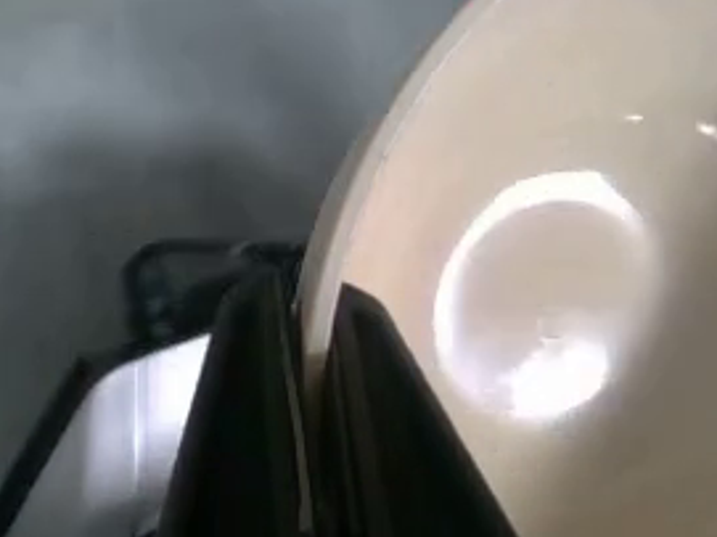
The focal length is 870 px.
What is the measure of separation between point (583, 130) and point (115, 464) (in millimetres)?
344

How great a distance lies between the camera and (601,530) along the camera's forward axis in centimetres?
18.7

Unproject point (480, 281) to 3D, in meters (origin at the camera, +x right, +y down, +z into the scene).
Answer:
(0.025, 0.003, 0.185)

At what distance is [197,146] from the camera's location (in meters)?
0.649

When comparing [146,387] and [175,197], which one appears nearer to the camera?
[146,387]

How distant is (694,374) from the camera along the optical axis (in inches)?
7.74

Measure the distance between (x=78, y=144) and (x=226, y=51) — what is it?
0.129m

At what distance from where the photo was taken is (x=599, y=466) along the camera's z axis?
19.3 centimetres

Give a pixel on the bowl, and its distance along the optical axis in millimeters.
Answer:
[715,281], 195 millimeters

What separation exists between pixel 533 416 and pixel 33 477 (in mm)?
333

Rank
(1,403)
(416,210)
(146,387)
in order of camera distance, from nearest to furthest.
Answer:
(416,210), (146,387), (1,403)

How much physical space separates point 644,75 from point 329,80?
0.522 m

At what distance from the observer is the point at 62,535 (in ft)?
1.440

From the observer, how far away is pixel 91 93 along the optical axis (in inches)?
24.16

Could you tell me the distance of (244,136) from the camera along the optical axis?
66.2 centimetres

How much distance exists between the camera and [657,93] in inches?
6.96

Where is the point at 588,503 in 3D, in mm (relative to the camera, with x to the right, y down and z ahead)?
(49, 51, 189)

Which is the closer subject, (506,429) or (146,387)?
(506,429)
